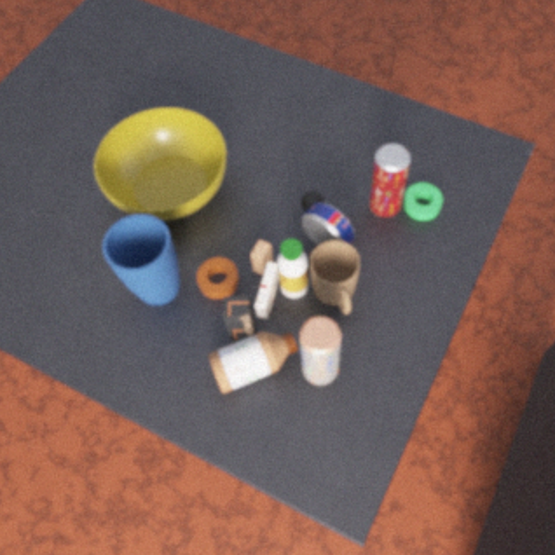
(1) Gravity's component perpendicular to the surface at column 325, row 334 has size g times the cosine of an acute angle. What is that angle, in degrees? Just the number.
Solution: 1
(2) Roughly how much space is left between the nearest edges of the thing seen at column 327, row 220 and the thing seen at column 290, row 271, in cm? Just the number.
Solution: 5.7
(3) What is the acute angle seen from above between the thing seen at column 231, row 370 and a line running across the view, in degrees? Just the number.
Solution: 22
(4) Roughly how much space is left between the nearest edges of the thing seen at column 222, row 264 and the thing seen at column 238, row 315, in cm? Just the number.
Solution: 4.4
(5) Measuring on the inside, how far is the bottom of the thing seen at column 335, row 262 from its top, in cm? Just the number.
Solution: 7.7
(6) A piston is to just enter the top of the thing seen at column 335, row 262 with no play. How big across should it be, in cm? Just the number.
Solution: 6.9
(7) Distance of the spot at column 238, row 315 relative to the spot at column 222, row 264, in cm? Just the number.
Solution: 14.5
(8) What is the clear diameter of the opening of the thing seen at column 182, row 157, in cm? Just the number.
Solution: 20.7
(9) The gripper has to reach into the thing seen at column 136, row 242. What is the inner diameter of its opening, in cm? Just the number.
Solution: 8.4
